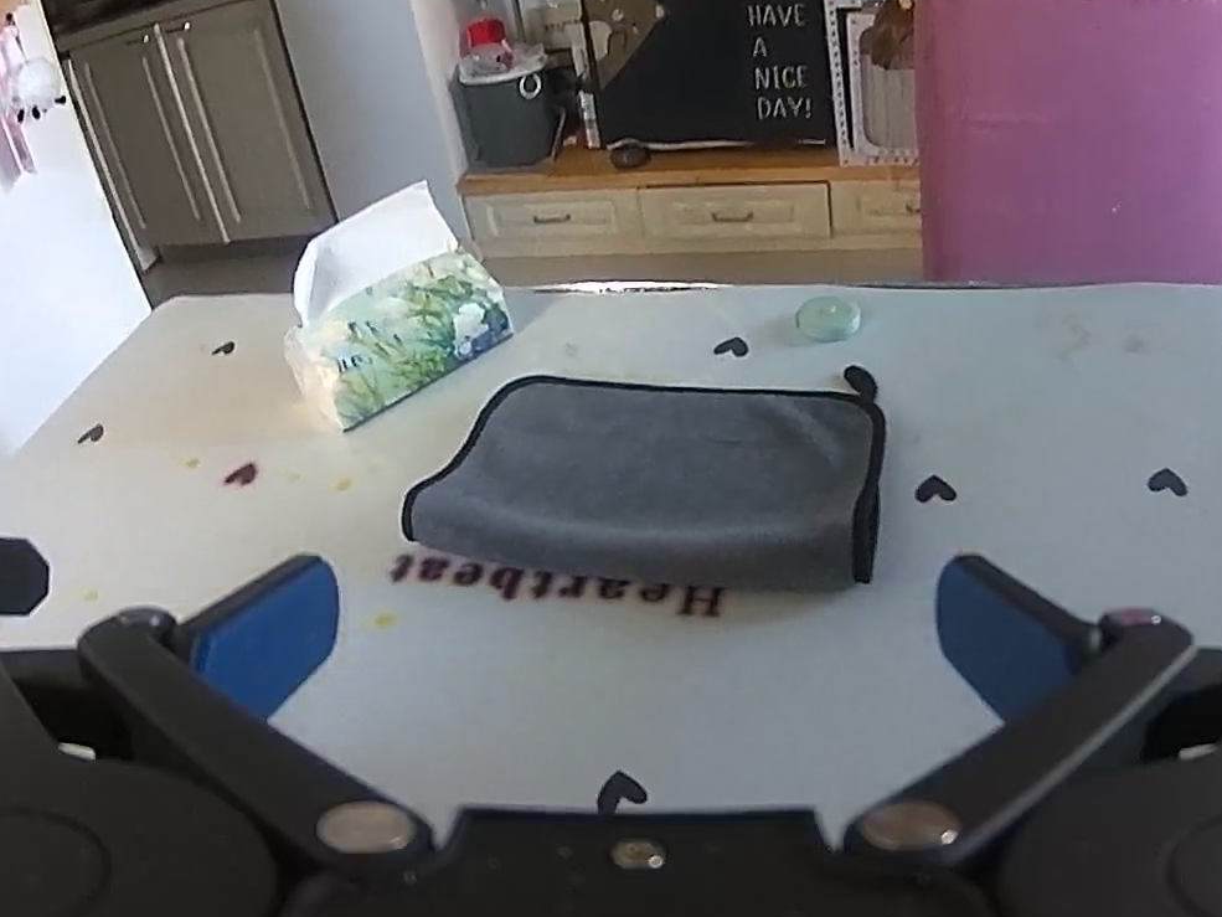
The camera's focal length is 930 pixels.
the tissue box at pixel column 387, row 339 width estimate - 17.6 centimeters.
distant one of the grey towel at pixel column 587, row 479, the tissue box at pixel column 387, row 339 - The tissue box.
